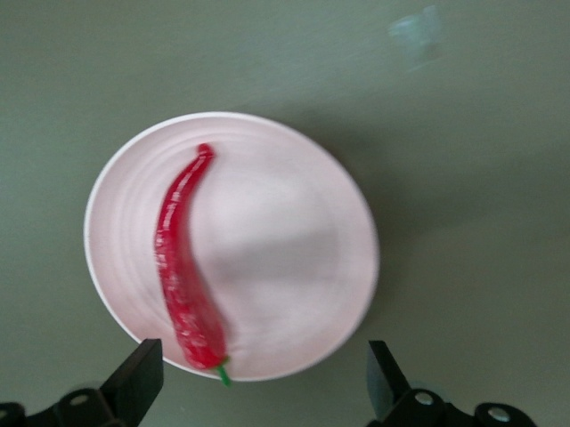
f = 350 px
Question: I need the actual distance from the red chili pepper seen at (183,266) to the surface at (369,58), not the on-screen one. A rough figure will do. Reply in plain English.
Answer: ~181 mm

Question: What's the 3D distance the pink plate seen at (293,258) to the surface at (485,104)? A rough figure will do. Reply in plain English.
Answer: Approximately 159 mm.

Question: Could you estimate how far the surface at (59,189) is from the camera? A rough figure will do. Reply in plain English.
Answer: Around 250 mm.

Question: Give me the range from the camera to the pink plate seen at (293,258). A rough figure will do. Reply in plain English.
Answer: 248 mm from the camera.

Question: What is the depth value of the red chili pepper seen at (183,266)? A rough figure will do. Reply in plain English.
Answer: 239 mm, roughly.

Question: Please estimate how far the surface at (288,220) lies from the surface at (524,251). A rough figure will do. Reply in plain English.
Answer: Approximately 166 mm.

Question: Does the gap between the lens and the surface at (222,263) exceed 600 mm?
Answer: no

Question: Which of the surface at (369,58) or the surface at (288,220) is the shorter distance from the camera? Reply in plain English.
Answer: The surface at (369,58) sits closer.

